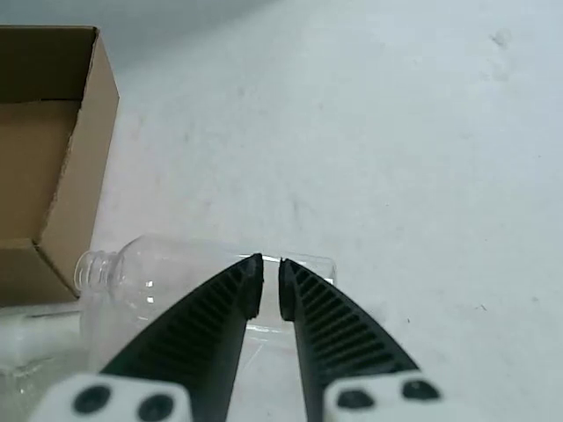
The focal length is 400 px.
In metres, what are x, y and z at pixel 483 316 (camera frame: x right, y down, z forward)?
(0.107, 0.059, 0.221)

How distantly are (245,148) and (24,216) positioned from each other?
0.144 meters

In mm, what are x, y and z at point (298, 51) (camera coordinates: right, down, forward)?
(8, -149, 370)

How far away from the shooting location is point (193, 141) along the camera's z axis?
286 millimetres

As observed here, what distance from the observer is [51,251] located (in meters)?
0.182

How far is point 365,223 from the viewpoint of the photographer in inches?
10.06

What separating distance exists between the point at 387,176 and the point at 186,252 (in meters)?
0.150

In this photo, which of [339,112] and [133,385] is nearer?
[133,385]

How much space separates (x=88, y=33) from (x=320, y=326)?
24.1 cm

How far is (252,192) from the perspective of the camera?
26.3cm

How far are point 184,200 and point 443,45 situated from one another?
1.030 feet

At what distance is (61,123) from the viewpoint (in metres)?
0.278

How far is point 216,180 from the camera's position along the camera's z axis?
26.6 centimetres

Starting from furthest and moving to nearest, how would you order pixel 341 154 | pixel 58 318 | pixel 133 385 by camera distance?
pixel 341 154, pixel 58 318, pixel 133 385

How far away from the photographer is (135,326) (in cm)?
19.9

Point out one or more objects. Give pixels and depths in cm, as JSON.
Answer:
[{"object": "capless bottle", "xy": [149, 272], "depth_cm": 21.8}]

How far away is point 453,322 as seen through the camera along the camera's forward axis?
0.217 m
